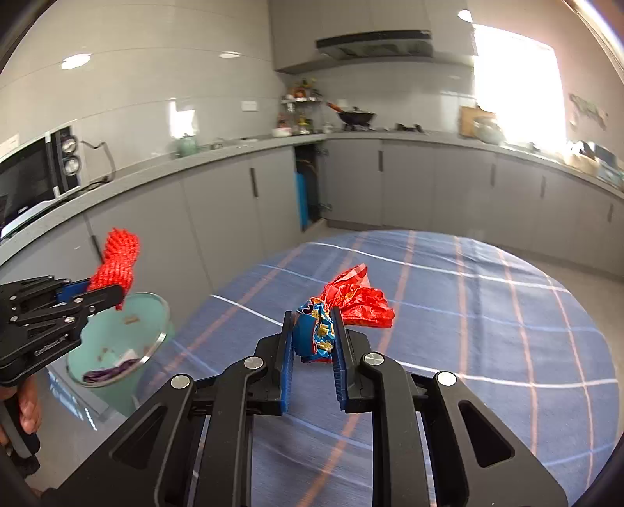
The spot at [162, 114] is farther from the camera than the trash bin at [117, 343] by 719 mm.
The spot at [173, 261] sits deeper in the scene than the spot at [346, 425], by 664 mm.
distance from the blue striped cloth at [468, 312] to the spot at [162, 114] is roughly 1639 mm
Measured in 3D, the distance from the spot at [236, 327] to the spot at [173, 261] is 712 mm.
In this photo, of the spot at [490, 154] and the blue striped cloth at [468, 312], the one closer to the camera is the blue striped cloth at [468, 312].
